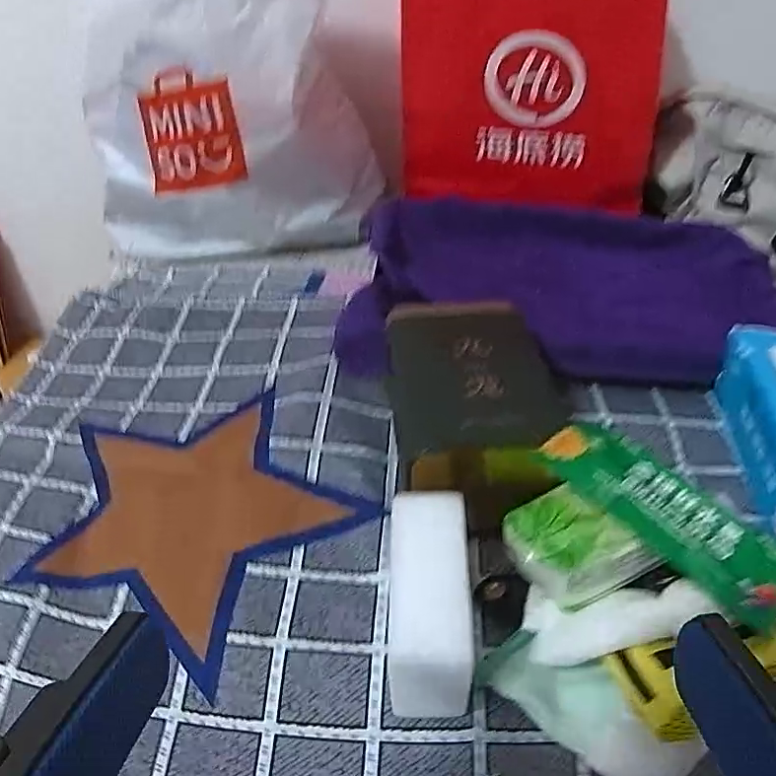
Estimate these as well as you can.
How far does the camera sit from the orange star at pixel (183, 515)?
Looks like 0.30 m.
Which would the camera see as farther away: the white plastic bag at pixel (227, 136) or the white foam block?
Farther: the white plastic bag
the white foam block, width
My estimate is 0.03 m.
Between the orange star at pixel (183, 515) and the white foam block at pixel (430, 581), how far is it?
I'd say 0.15 m.
Tell me the actual length of the white foam block.
close to 0.09 m
